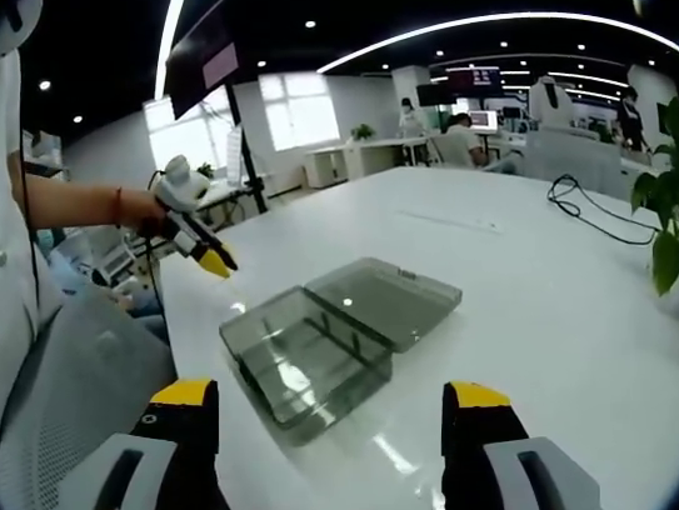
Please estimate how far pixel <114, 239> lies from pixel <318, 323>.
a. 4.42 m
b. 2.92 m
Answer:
b
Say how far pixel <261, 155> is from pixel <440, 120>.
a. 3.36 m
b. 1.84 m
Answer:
a
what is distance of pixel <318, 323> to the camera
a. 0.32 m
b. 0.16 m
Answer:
a
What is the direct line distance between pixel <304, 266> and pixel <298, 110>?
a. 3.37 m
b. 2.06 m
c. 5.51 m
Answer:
c
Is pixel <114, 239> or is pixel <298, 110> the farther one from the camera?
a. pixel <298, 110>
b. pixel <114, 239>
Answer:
a
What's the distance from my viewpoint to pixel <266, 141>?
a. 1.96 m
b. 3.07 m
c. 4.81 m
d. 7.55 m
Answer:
c
